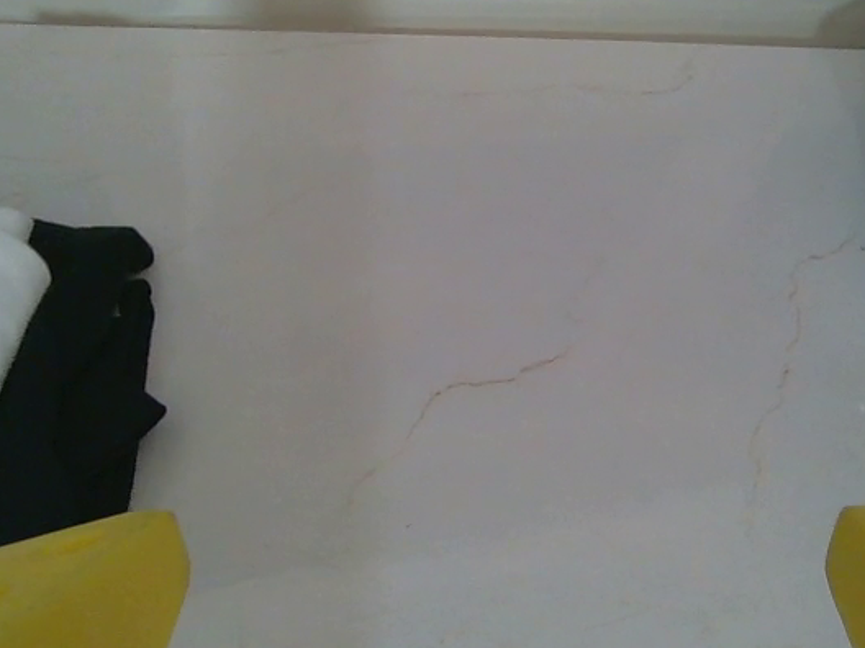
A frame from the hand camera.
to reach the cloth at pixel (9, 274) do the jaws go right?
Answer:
No.
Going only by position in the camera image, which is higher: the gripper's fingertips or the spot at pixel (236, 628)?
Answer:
The gripper's fingertips.
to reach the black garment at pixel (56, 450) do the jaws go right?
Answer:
No.
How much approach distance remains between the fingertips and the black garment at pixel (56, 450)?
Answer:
Approximately 102 mm.
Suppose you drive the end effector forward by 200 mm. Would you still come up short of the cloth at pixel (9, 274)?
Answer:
No.
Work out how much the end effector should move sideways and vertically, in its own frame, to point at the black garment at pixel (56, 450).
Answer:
151 mm left; 67 mm down.
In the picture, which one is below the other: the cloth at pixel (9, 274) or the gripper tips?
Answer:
The gripper tips.
